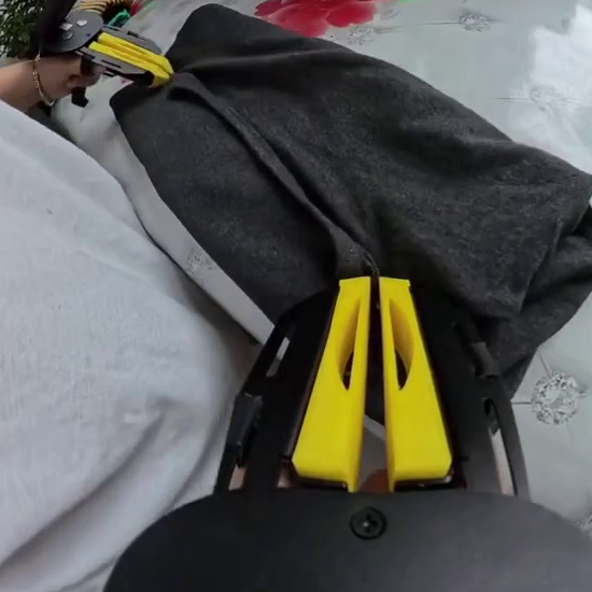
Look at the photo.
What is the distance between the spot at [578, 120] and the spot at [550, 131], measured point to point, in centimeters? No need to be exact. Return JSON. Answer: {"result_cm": 4}
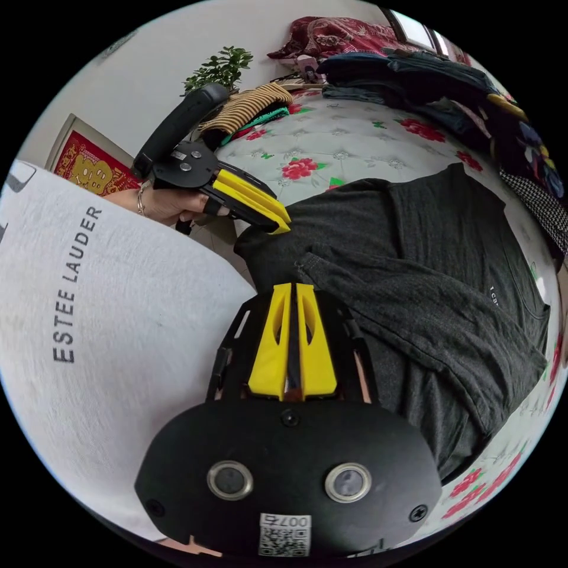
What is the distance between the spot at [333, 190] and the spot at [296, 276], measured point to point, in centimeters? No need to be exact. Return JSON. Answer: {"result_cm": 17}
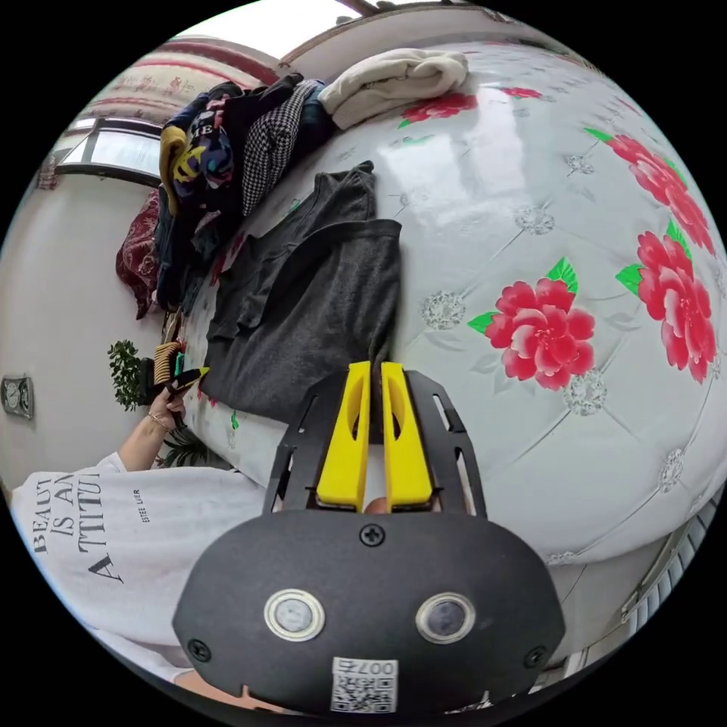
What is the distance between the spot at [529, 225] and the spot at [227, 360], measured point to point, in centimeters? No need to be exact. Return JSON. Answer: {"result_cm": 52}
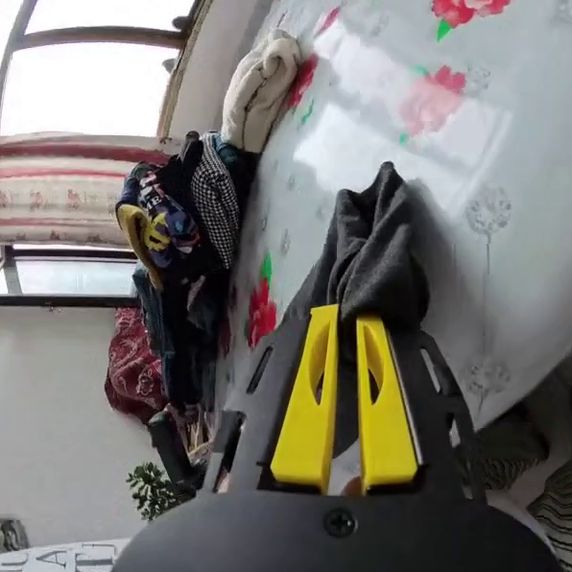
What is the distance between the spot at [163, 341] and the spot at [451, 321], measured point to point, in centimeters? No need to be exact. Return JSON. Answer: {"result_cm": 100}
